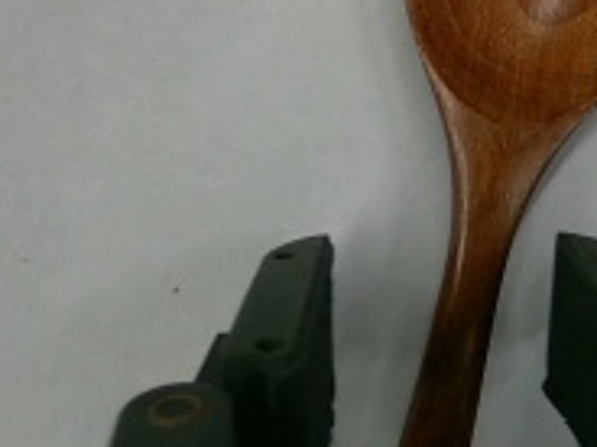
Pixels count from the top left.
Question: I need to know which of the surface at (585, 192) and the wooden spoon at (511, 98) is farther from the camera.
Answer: The surface at (585, 192).

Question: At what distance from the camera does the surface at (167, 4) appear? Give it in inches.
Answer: 4.7 inches.

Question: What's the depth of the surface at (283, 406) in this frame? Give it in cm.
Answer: 6.9 centimeters.

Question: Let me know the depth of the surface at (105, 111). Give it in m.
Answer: 0.120 meters.

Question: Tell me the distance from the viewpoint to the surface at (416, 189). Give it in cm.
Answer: 11.5 centimeters.

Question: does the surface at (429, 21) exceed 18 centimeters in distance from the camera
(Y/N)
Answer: N.

